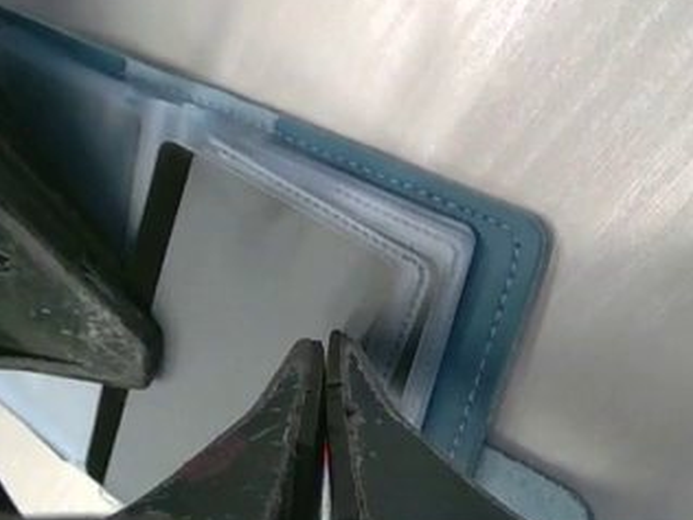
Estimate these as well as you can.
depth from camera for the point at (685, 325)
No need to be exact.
0.12 meters
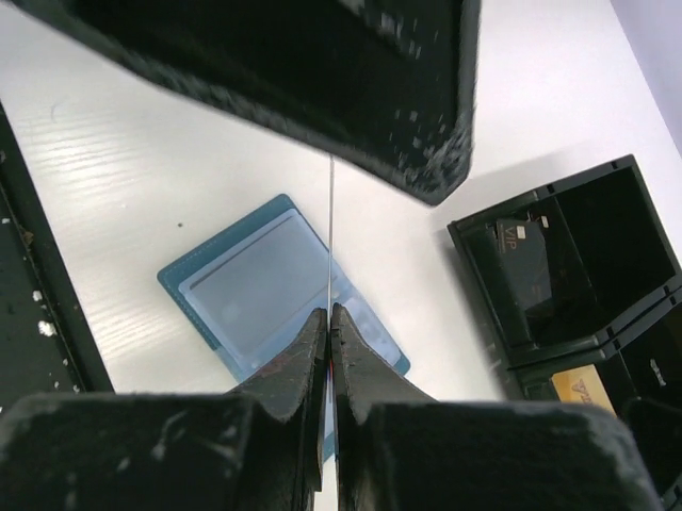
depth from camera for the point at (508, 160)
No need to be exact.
0.41 meters
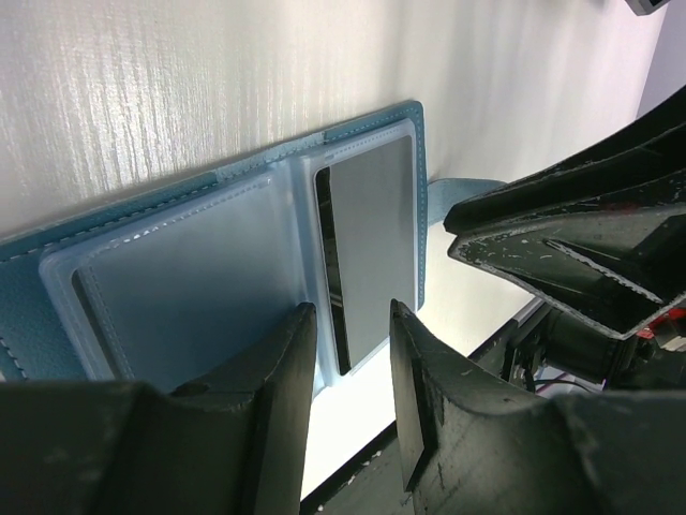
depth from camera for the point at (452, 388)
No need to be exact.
0.07 meters
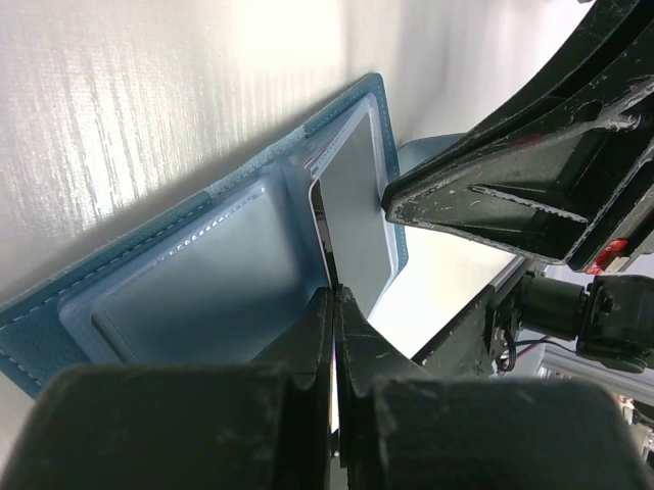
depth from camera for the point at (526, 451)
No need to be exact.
0.03 meters
